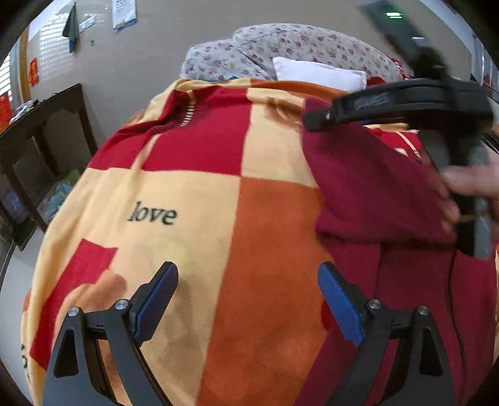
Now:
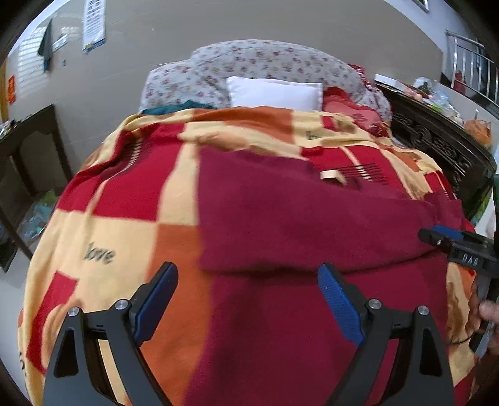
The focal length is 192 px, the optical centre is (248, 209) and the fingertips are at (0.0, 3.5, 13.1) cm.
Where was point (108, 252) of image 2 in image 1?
[166, 212]
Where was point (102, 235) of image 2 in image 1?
[156, 192]
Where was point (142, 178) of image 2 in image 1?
[209, 132]
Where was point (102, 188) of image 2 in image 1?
[153, 142]
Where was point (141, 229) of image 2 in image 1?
[217, 183]
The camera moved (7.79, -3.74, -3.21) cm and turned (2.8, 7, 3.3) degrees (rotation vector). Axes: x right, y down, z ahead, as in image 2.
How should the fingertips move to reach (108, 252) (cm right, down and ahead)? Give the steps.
Same point in image 1: (166, 212)
Lens distortion: too large to triangulate
Depth by eye ≈ 18.0 cm
Right of the camera ≈ -16.7 cm
Down from the camera ≈ 5.1 cm
From the fingertips = (right, down, depth) - fingertips = (-16.7, 5.1, 18.0) - (0.0, 3.5, 13.1) = (-16.7, 1.6, 4.9) cm
Between the fingers? no
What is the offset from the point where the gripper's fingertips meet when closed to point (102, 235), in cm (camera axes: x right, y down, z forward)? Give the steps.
Same point in image 1: (156, 192)
Lens distortion: too large to triangulate
Depth by eye ≈ 19.4 cm
Right of the camera ≈ -19.0 cm
Down from the camera ≈ 3.4 cm
From the fingertips = (right, down, depth) - fingertips = (-19.0, 3.4, 19.4) - (0.0, 3.5, 13.1) = (-19.0, -0.1, 6.3) cm
Between the fingers? no
